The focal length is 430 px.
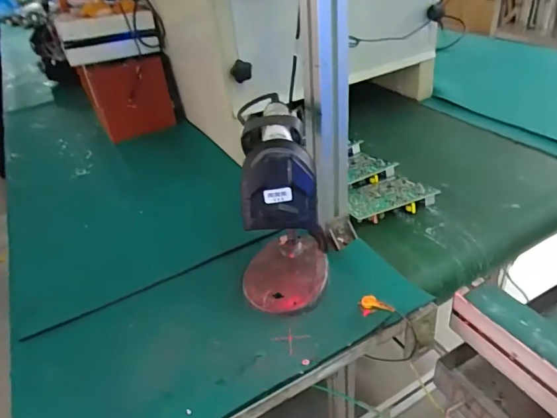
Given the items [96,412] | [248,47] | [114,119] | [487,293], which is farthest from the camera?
[114,119]

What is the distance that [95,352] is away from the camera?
1.571ft

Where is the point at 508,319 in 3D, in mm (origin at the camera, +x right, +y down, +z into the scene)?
(234, 112, 442)

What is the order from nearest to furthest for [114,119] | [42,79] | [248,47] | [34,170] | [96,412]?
[96,412] < [248,47] < [34,170] < [114,119] < [42,79]

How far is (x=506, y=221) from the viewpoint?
1.973ft

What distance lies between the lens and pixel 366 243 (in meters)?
0.60

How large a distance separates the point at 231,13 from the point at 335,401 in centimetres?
76.3

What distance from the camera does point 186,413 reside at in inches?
16.70

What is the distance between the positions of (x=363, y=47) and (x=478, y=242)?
48.5cm

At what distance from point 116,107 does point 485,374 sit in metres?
0.85

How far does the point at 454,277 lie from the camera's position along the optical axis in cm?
55.9

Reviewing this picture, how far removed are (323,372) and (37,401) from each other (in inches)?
11.54

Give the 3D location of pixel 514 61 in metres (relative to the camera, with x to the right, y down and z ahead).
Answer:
(0.587, -0.367, 1.083)

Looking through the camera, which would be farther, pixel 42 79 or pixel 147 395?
pixel 42 79

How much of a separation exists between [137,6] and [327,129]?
0.62m

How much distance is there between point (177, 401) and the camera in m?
0.43

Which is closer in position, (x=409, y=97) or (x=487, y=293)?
(x=487, y=293)

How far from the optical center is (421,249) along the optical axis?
0.59m

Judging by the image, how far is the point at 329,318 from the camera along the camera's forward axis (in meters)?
0.50

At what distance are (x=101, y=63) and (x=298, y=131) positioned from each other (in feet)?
2.03

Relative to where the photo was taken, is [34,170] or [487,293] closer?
[487,293]

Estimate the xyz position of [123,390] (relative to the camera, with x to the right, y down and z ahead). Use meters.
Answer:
(-0.157, 0.184, 0.441)

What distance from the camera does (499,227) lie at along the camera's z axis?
596 mm
